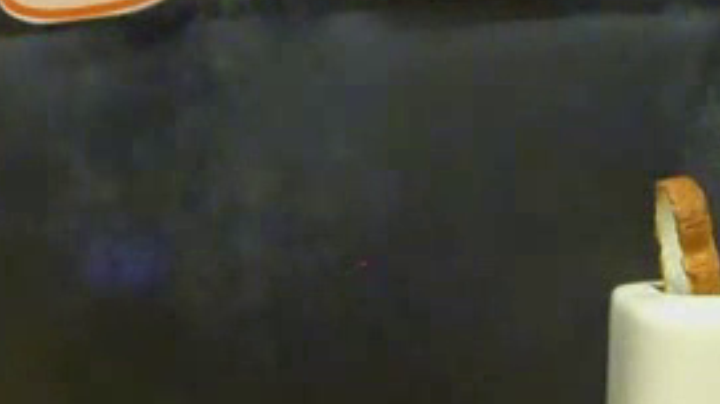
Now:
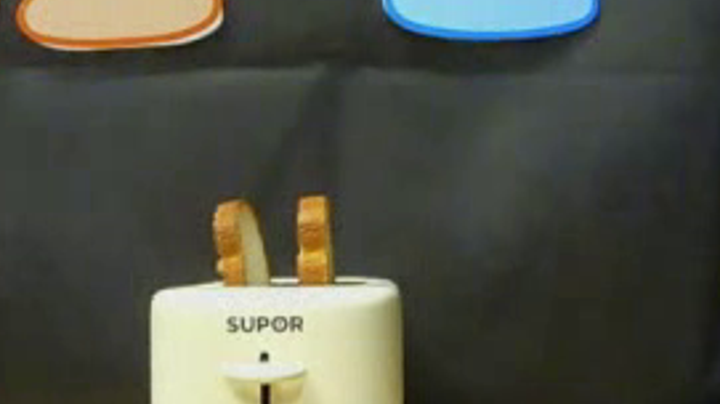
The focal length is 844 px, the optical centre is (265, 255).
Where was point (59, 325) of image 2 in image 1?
[401, 338]
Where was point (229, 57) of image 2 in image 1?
[604, 1]
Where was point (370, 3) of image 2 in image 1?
out of view
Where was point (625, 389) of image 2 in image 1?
out of view
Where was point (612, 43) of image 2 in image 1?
out of view
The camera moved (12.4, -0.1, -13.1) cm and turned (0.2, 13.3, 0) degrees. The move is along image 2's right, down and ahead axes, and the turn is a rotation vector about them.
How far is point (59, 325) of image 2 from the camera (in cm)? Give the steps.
Same point in image 1: (401, 338)
Lens distortion: too large to triangulate
Estimated depth ≈ 64.9 cm
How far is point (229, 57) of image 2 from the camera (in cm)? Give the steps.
Same point in image 1: (604, 1)
Lens distortion: too large to triangulate
Estimated depth ≈ 61.4 cm
